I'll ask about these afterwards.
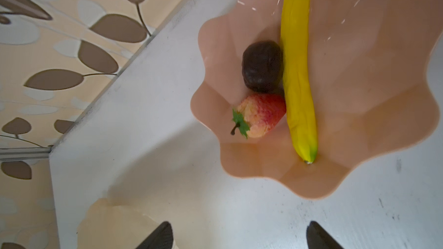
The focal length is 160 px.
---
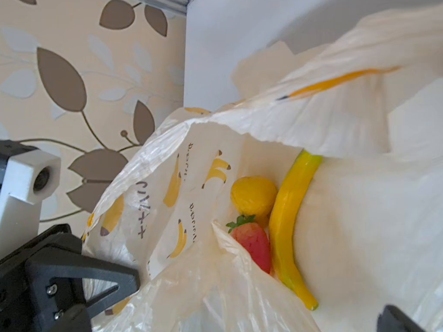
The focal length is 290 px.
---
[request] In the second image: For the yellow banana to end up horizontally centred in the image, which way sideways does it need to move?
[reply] left
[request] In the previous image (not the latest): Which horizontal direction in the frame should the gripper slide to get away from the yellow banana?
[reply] left
